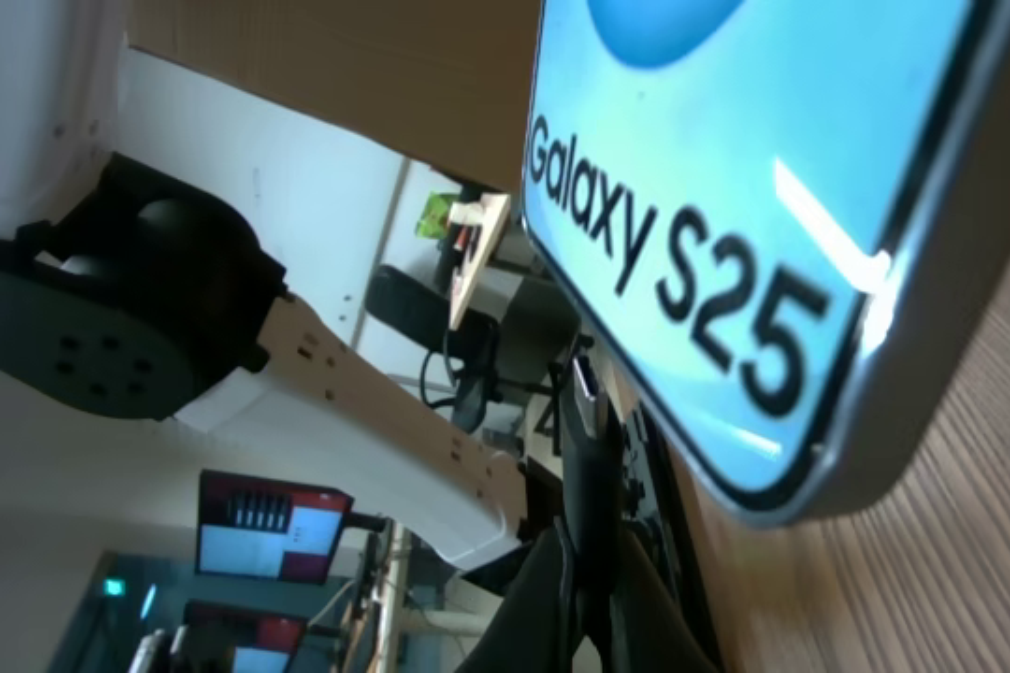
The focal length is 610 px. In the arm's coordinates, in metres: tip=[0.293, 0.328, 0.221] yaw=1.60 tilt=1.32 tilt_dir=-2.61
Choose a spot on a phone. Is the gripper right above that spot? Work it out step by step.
Phone: at (790, 157)
Going straight down, the gripper lands: right of the image
Error right in the image ~ 0.071 m (as if seen from straight overhead; perspective puts the point's pixel left of the landing spot)
Error up in the image ~ 0.005 m
Image right, in the arm's axes = (cos(yaw), sin(yaw)) = (cos(1.60), sin(1.60)) = (-0.029, 1.000)
Image up, in the arm's axes = (-sin(yaw), cos(yaw)) = (-1.000, -0.029)
Move = error right * image right + error up * image up = 0.071 * (-0.029, 1.000) + 0.005 * (-1.000, -0.029) = (-0.007, 0.071) m
Goal = tip + move = (0.293, 0.328) + (-0.007, 0.071) = (0.286, 0.399) m
Distance to move = sqrt((-0.007)**2 + 0.071**2) = 0.071 m
Lined up (within 0.02 m)? 0.071 >= 0.02, so no
